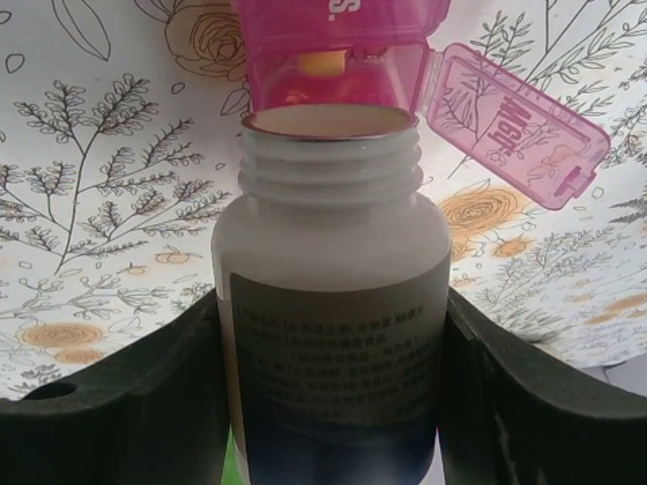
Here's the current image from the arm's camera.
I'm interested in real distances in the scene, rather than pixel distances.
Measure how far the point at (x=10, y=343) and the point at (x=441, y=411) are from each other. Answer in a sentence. The segment joining the point at (x=10, y=343) and the point at (x=441, y=411) has a length of 25.4 centimeters.
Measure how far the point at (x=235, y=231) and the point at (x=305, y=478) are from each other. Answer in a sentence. The segment joining the point at (x=235, y=231) and the point at (x=305, y=478) has a length of 5.3 centimeters.
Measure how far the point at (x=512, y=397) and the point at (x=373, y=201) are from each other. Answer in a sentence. The segment joining the point at (x=512, y=397) and the point at (x=373, y=201) has a length of 3.8 centimeters.
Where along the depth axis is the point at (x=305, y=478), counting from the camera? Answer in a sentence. The point at (x=305, y=478) appears at a camera distance of 11.1 centimeters.
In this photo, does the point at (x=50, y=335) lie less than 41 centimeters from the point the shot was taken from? yes
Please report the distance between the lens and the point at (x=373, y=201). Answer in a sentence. Seen from the camera, the point at (x=373, y=201) lies at a depth of 9.2 centimeters.
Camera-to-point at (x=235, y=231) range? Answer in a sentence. Looking through the camera, the point at (x=235, y=231) is about 9.9 centimeters away.
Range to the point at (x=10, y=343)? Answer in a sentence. Measured from the camera, the point at (x=10, y=343) is 28.7 centimeters away.
